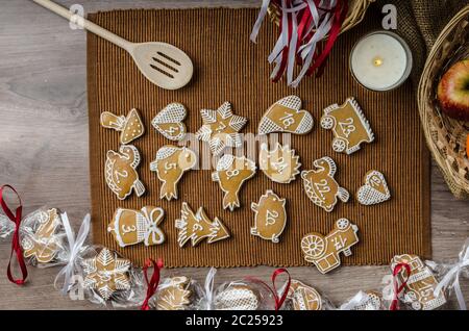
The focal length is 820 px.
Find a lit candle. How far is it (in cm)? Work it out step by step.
Location: (380, 60)
Endpoints: (350, 65), (411, 56)
Size in pixels = √((411 - 350)² + (65 - 56)²) = 62 px
Actual size ≈ 7.8 cm
Depth = focal length × actual size / size in pixels = 820 × 7.8 / 62 = 103.2 cm
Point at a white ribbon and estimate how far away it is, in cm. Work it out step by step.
Location: (73, 249)
Endpoints: (64, 294), (87, 214)
Size in pixels = √((87 - 64)² + (294 - 214)²) = 83 px
Actual size ≈ 11.1 cm
Depth = focal length × actual size / size in pixels = 820 × 11.1 / 83 = 109.7 cm
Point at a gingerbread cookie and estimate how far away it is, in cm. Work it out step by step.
Location: (329, 246)
Endpoints: (306, 260), (358, 227)
Size in pixels = √((358 - 306)² + (260 - 227)²) = 62 px
Actual size ≈ 8.1 cm
Depth = focal length × actual size / size in pixels = 820 × 8.1 / 62 = 107.1 cm
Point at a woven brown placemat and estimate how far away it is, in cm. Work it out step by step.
Location: (250, 99)
Endpoints: (88, 77), (428, 208)
Size in pixels = √((428 - 88)² + (208 - 77)²) = 364 px
Actual size ≈ 48.7 cm
Depth = focal length × actual size / size in pixels = 820 × 48.7 / 364 = 109.7 cm
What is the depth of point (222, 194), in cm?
110.6
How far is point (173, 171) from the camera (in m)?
1.100
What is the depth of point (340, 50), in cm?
108.6
